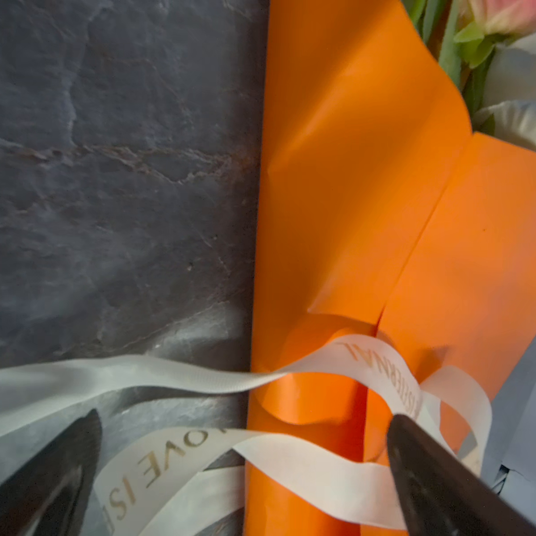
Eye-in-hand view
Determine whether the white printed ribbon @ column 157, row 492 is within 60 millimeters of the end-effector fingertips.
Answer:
Yes.
